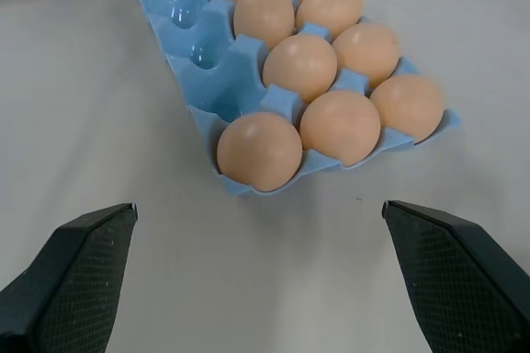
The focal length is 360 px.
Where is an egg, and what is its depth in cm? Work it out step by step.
Pixel: (260, 146)
Edges: (222, 134), (299, 165)
Apparent size = √((299 - 222)² + (165 - 134)²) = 83 px
Real size ≈ 4.3 cm
Distance = focal length × real size / apparent size = 360 × 4.3 / 83 = 18.7 cm
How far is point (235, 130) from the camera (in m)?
0.190
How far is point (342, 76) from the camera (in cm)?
21.9
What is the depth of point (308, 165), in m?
0.185
